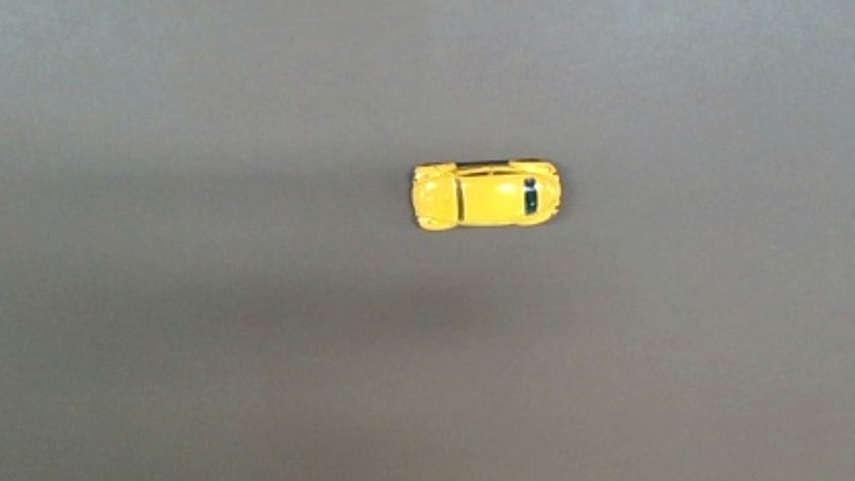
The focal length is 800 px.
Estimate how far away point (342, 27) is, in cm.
56.8
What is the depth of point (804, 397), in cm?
60.3
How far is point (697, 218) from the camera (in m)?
0.582
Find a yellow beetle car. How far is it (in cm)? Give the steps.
Location: (496, 192)
Endpoints: (411, 197), (559, 191)
Apparent size = sqrt((559 - 411)^2 + (197 - 191)^2) = 148 px
Real size: about 10.4 cm
Distance = focal length * real size / apparent size = 800 * 10.4 / 148 = 56.2 cm
